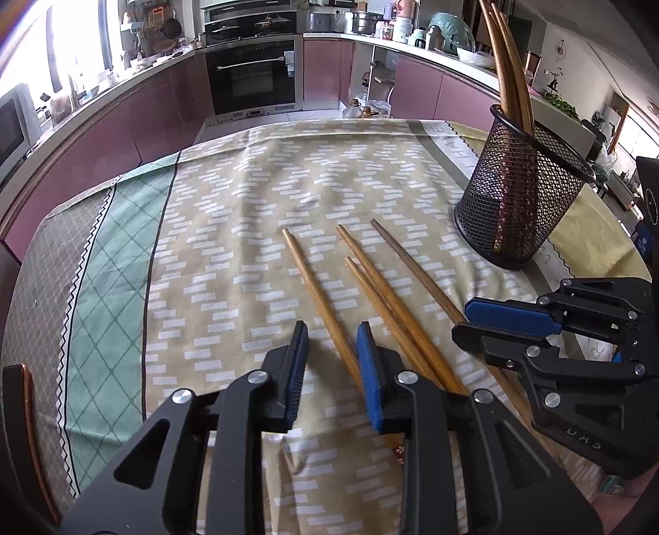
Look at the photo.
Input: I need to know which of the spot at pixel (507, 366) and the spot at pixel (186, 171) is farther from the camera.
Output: The spot at pixel (186, 171).
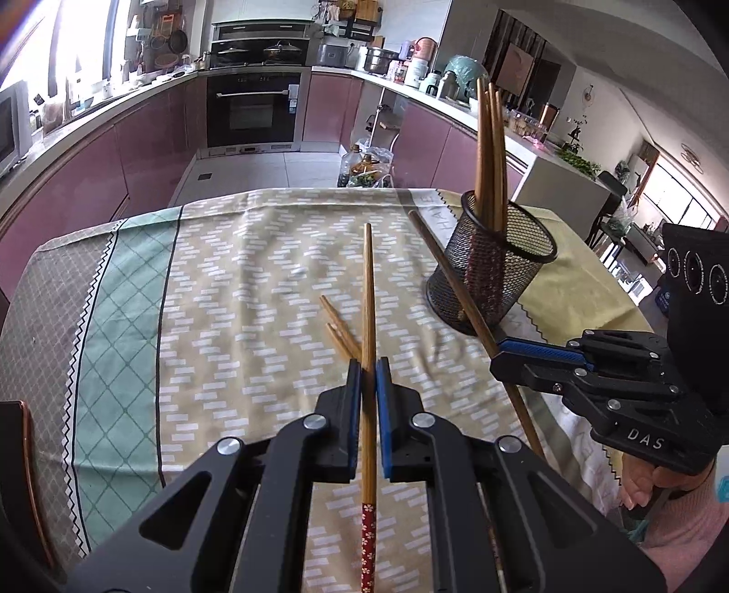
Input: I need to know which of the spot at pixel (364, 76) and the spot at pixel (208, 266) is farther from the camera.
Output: The spot at pixel (364, 76).
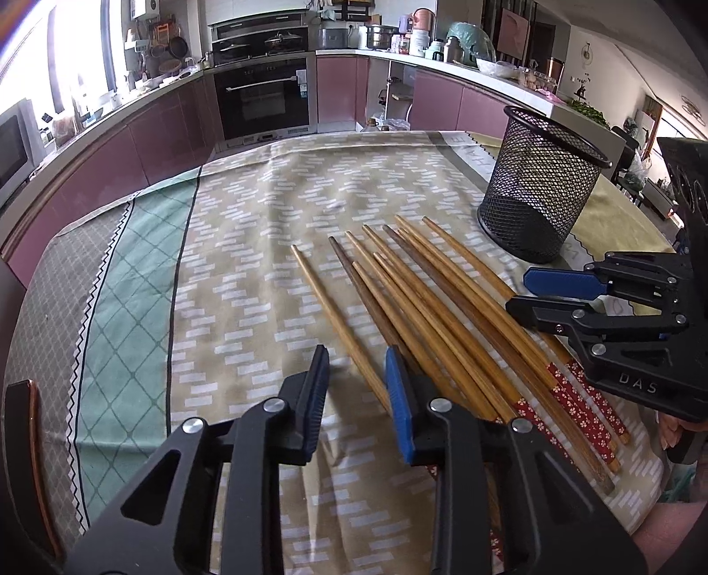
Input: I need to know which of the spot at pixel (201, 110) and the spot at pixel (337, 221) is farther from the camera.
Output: The spot at pixel (201, 110).
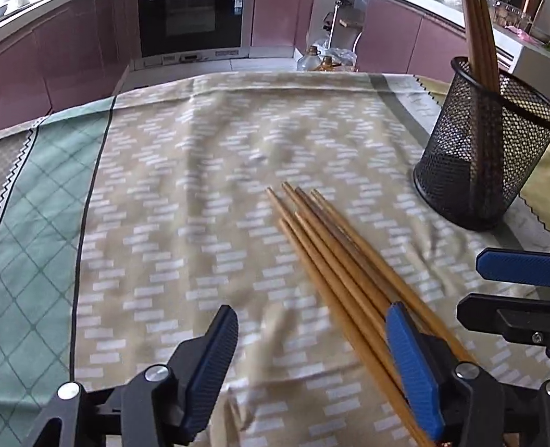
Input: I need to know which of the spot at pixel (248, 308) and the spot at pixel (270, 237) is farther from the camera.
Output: The spot at pixel (270, 237).
